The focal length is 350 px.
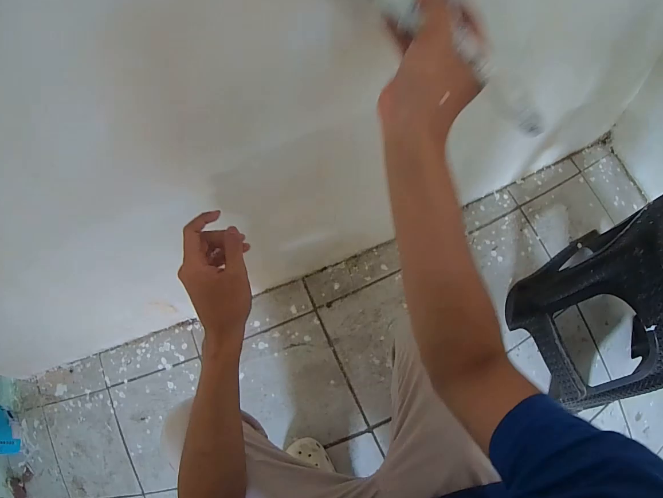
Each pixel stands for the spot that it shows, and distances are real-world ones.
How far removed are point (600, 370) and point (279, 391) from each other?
82.9 cm

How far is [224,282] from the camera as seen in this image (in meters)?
0.338

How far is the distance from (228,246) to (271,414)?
0.531 metres

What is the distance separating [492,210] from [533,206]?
138 mm

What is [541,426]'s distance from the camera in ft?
0.632

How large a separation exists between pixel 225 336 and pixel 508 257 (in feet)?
2.475

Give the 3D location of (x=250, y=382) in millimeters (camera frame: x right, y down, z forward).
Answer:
(-183, 310, 758)

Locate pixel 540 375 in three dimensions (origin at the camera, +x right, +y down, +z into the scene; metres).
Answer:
(0.508, 0.316, 0.710)

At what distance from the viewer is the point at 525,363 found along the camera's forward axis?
2.391 feet

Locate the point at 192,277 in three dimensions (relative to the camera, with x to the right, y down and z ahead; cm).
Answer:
(-14.0, 3.1, 33.6)

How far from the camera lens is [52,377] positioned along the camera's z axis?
754mm

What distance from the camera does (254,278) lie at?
78.9 centimetres

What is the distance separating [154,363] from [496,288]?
2.879 ft

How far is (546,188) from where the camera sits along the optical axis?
0.898m

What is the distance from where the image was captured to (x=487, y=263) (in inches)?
32.93

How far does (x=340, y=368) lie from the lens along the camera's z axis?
76.3 centimetres

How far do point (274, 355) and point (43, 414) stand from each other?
2.568 feet

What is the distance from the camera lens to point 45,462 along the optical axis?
0.645 meters
